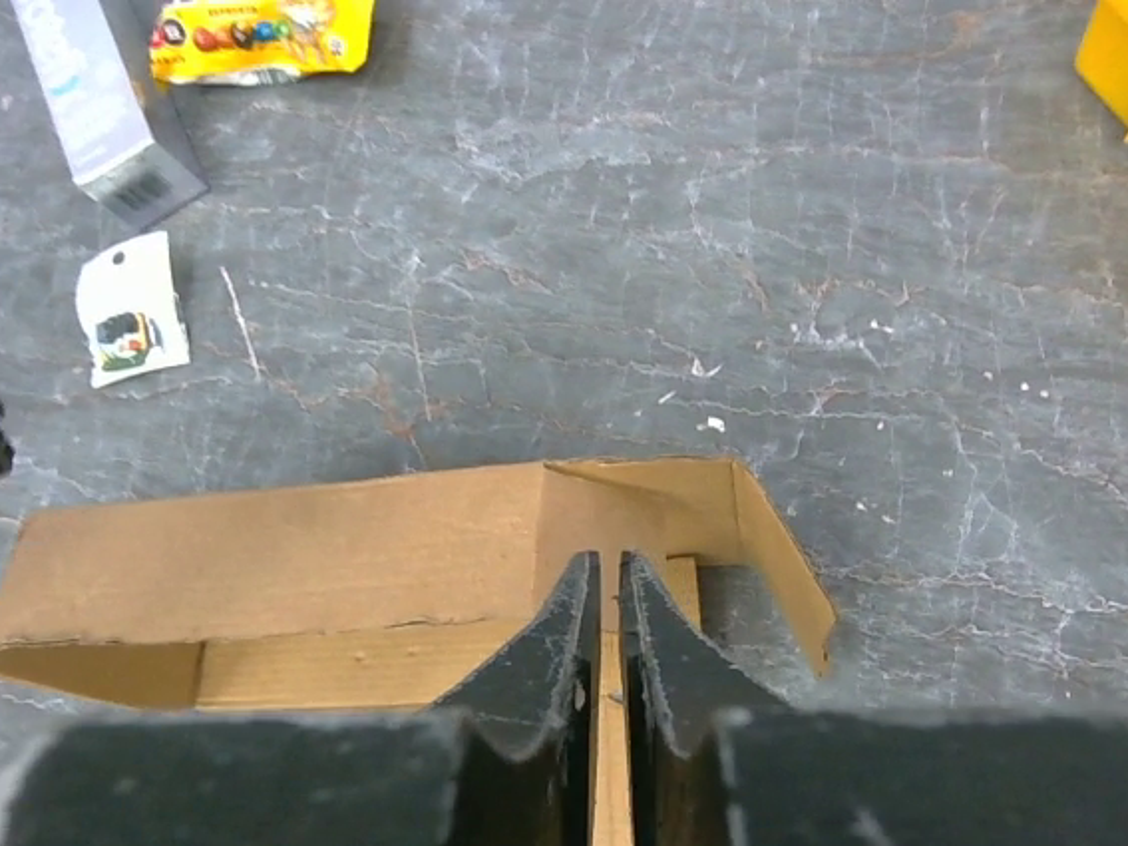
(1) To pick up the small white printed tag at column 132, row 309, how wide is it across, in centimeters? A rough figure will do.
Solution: About 5cm across.
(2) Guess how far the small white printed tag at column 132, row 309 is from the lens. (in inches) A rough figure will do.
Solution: Estimated at 14in.
